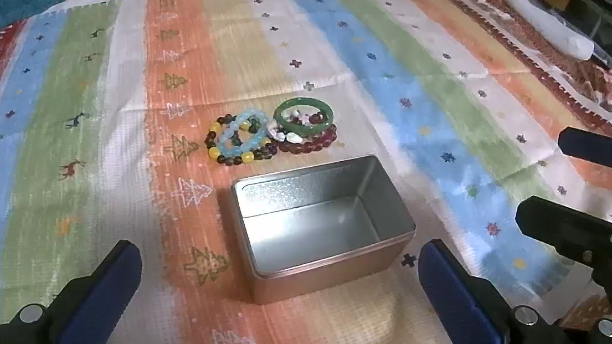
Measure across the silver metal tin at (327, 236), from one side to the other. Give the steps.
Actual size ~ 10.9 cm
Edge pixels: (310, 166), (339, 283)
Size in pixels = sqrt((339 - 310)**2 + (283 - 166)**2) = 121 px
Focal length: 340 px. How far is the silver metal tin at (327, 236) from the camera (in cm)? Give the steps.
Distance from the camera = focal length * actual size / size in pixels = 340 * 10.9 / 121 = 30.6 cm
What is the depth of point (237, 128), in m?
0.419
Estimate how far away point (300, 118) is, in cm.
44.3
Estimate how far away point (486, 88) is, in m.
0.564
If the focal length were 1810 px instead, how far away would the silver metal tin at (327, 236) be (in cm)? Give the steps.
Distance from the camera = focal length * actual size / size in pixels = 1810 * 10.9 / 121 = 163.0 cm
